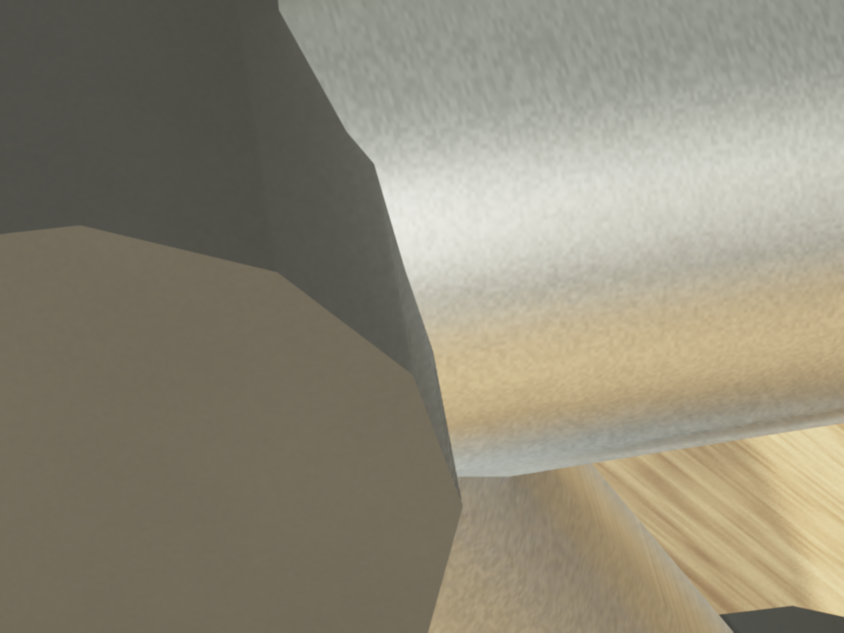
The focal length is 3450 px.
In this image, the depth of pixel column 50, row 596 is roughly 39.7 cm.
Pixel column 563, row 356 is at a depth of 42.1 cm.
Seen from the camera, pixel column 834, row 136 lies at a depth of 42.6 cm.
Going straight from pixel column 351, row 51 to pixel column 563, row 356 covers 4.6 cm.
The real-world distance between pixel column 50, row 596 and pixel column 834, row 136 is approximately 11.2 cm.
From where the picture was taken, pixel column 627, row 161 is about 41.7 cm away.
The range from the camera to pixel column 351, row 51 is 41.1 cm.
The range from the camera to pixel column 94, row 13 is 38.9 cm.
